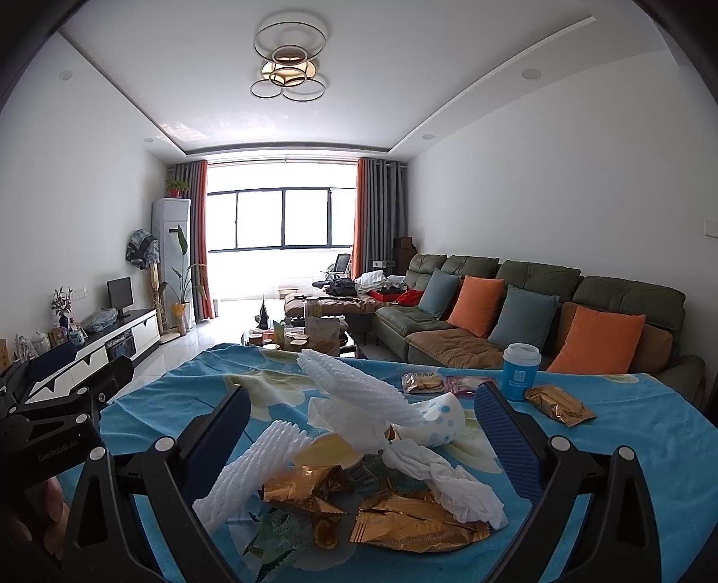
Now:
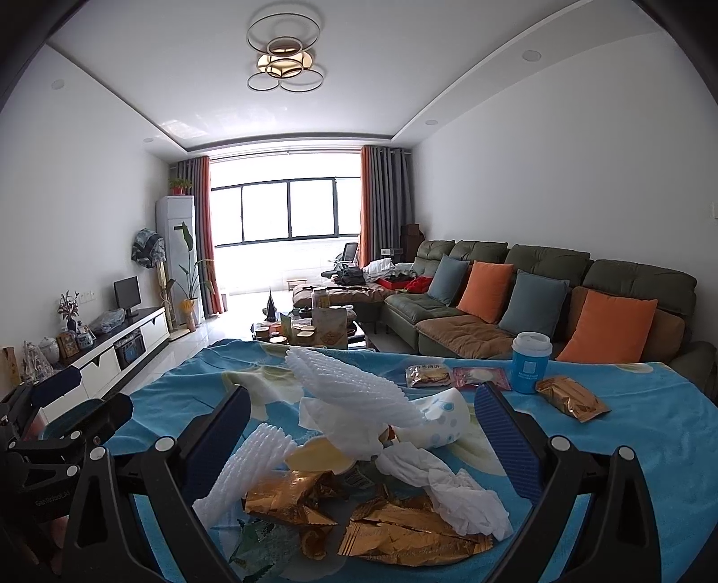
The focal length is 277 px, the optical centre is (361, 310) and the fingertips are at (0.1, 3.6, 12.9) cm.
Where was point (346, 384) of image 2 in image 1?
[357, 382]
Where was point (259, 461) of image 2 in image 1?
[276, 453]
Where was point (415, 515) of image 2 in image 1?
[419, 505]
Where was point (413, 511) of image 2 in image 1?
[417, 502]
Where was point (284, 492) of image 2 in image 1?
[299, 483]
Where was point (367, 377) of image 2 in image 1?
[372, 379]
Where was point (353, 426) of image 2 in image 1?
[361, 422]
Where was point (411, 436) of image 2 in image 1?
[412, 434]
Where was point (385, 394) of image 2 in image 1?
[389, 394]
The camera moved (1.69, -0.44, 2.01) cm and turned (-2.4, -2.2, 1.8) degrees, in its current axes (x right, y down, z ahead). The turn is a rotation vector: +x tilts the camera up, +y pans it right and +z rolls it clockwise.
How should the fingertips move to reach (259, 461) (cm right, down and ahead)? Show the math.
In image 1: (276, 453)
Lens distortion: too large to triangulate
Depth by eye: about 16.4 cm
Right of the camera: about -7.2 cm
Down from the camera: about 10.6 cm
From the fingertips = (right, down, depth) - fingertips = (-7.2, 10.6, 16.4) - (0.1, 3.6, 12.9) = (-7.3, 7.0, 3.5) cm
Between the fingers? no
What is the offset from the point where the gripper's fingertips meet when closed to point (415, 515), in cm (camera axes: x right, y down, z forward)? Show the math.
In image 1: (419, 505)
Lens distortion: too large to triangulate
Depth by eye: about 15.0 cm
Right of the camera: about 3.8 cm
Down from the camera: about 14.2 cm
From the fingertips = (right, down, depth) - fingertips = (3.8, 14.2, 15.0) - (0.1, 3.6, 12.9) = (3.7, 10.6, 2.1) cm
Between the fingers? no
